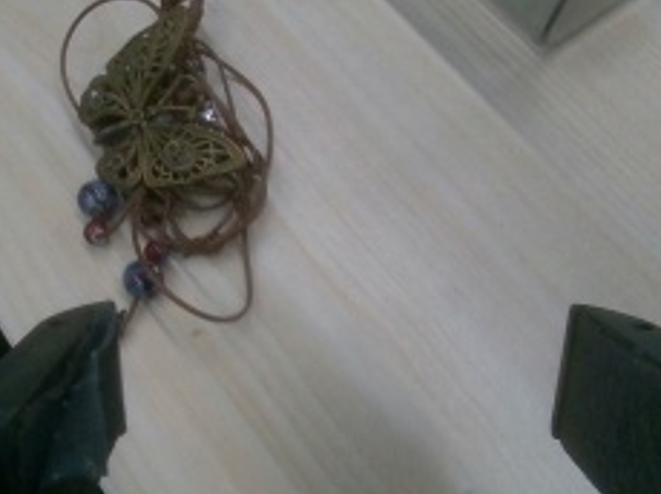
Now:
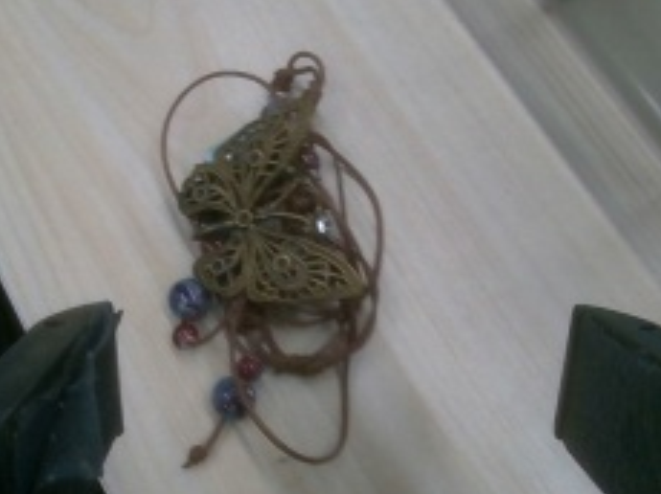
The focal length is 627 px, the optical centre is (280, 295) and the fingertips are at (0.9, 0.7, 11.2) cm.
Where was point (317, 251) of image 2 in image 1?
[202, 133]
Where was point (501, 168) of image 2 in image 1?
[375, 60]
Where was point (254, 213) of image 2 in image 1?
[145, 112]
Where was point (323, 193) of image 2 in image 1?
[204, 85]
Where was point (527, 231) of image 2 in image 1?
[404, 111]
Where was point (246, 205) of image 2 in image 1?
[137, 105]
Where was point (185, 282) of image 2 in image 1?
[91, 184]
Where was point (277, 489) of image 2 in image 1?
[192, 359]
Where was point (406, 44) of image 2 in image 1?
out of view
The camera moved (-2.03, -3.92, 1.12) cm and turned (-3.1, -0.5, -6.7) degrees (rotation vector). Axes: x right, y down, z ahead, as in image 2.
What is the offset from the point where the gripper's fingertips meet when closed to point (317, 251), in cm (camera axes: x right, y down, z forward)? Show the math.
Same point in image 1: (202, 133)
Lens distortion: small
Corrected for the turn = (202, 133) rotated by (3.1, 0.5, 6.7) degrees = (228, 89)
Shift in y = 89 - 251 = -162 px
Pixels from centre = 89 - 295 = -206 px
Depth = (focal length * move down - pixels from centre * move ahead) / shift = (627 * (-3.92) - (-206) * 1.12) / (-162) = (-2457.84 - (-230.72)) / (-162) = -2227.12 / (-162) = 13.7 cm
Right of the camera = (x - centre x) * depth / focal length = (317 - 280) * 13.7 / 627 = 0.8 cm
Down from the camera = (y - centre y) * depth / focal length = (251 - 295) * 13.7 / 627 = -1.0 cm
From the fingertips = (right, down, depth) - fingertips = (0.8, -1.0, 13.7) - (0.9, 0.7, 11.2) = (-0.1, -1.7, 2.5) cm
Between the fingers? no
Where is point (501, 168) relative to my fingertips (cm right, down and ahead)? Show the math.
Same point in image 1: (375, 60)
Lens distortion: small
Corrected for the turn = (375, 60) rotated by (3.1, 0.5, 6.7) degrees = (412, 34)
Shift in y = 34 - 168 = -134 px
Pixels from centre = 34 - 295 = -261 px
Depth = (focal length * move down - pixels from centre * move ahead) / shift = (627 * (-3.92) - (-261) * 1.12) / (-134) = (-2457.84 - (-292.32)) / (-134) = -2165.52 / (-134) = 16.2 cm
Right of the camera = (x - centre x) * depth / focal length = (501 - 280) * 16.2 / 627 = 5.7 cm
Down from the camera = (y - centre y) * depth / focal length = (168 - 295) * 16.2 / 627 = -3.3 cm
From the fingertips = (right, down, depth) - fingertips = (5.7, -3.3, 16.2) - (0.9, 0.7, 11.2) = (4.8, -4.0, 5.0) cm
Between the fingers? no
